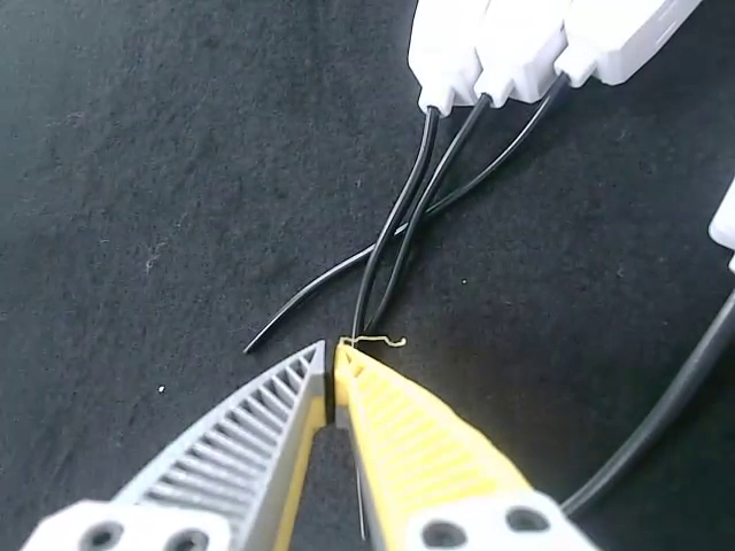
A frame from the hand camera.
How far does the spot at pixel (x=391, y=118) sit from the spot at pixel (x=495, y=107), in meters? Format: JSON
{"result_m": 0.040}
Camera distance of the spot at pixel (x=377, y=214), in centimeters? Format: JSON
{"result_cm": 18.0}
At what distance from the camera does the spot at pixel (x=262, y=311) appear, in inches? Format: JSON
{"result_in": 7.4}
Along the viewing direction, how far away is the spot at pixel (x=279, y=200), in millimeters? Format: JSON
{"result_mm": 197}
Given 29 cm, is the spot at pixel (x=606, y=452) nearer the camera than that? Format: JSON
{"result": true}
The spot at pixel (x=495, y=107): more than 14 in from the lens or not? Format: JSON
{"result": false}
